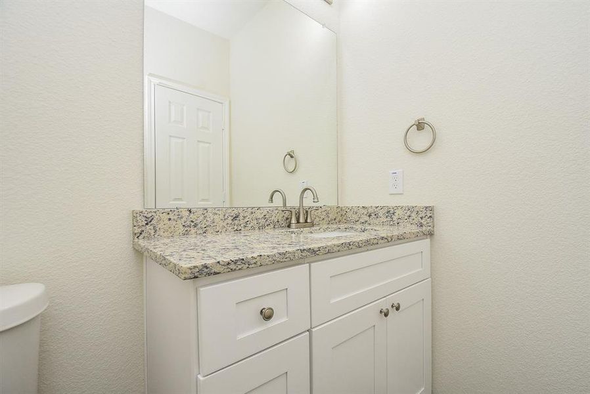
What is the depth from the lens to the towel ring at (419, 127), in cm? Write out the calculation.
Edge pixels: (419, 117), (419, 154)
True span parallel to the image plane ~ 16.6 cm
Span in the image = 154 - 117 = 37 px
Focal length ~ 260 px
Distance from the camera = focal length * true span / span in the image = 260 * 16.6 / 37 = 116.6 cm
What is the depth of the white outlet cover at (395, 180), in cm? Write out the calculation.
Edge pixels: (396, 170), (396, 194)
True span parallel to the image plane ~ 12.1 cm
Span in the image = 194 - 170 = 24 px
Distance from the camera = focal length * true span / span in the image = 260 * 12.1 / 24 = 131.1 cm
